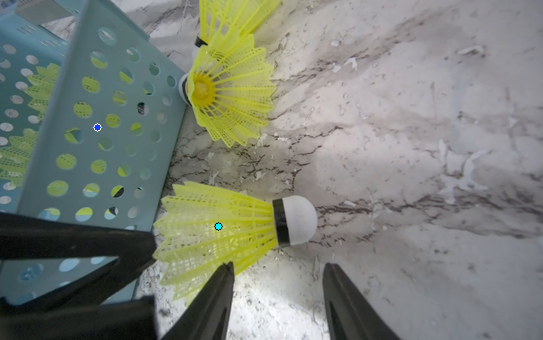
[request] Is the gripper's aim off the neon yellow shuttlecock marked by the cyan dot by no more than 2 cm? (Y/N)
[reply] N
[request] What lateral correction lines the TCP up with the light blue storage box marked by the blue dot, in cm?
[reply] Left 10.9 cm
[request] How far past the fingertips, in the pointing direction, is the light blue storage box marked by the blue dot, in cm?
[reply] Around 5.1 cm
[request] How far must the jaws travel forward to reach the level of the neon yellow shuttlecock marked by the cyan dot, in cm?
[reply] Around 1.3 cm
